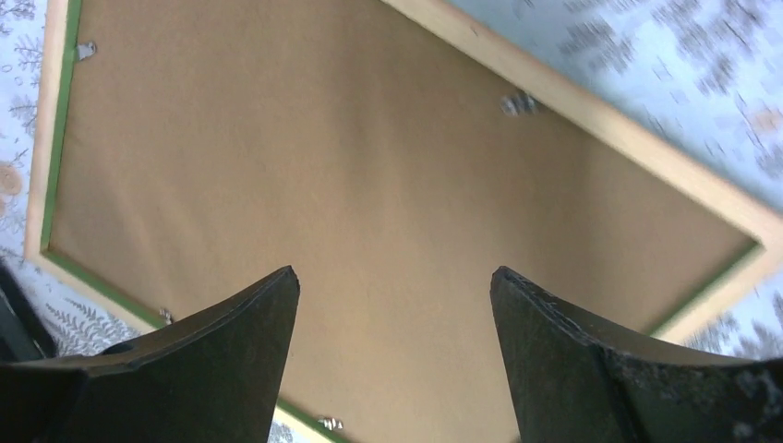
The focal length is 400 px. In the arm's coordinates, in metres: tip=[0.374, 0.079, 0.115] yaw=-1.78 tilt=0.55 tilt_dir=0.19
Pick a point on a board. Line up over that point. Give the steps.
Board: at (368, 185)
Spot straight below the gripper: (435, 196)
Gap right in the image: about -0.042 m
Gap up in the image: about 0.004 m
Image right, in the arm's axes = (cos(yaw), sin(yaw)) = (cos(-1.78), sin(-1.78)) = (-0.208, -0.978)
Image up, in the arm's axes = (-sin(yaw), cos(yaw)) = (0.978, -0.208)
Move = gap right * image right + gap up * image up = -0.042 * (-0.208, -0.978) + 0.004 * (0.978, -0.208) = (0.013, 0.040) m
Goal = tip + move = (0.374, 0.079) + (0.013, 0.040) = (0.387, 0.119) m
Distance to move = sqrt(0.013^2 + 0.040^2) = 0.042 m
Lined up before moving (within 0.02 m)? 0.042 >= 0.02, so no
